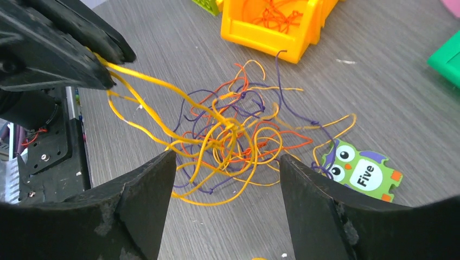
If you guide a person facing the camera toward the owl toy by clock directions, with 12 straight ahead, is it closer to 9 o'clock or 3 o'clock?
9 o'clock.

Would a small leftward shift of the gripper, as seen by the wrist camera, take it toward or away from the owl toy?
Away from.

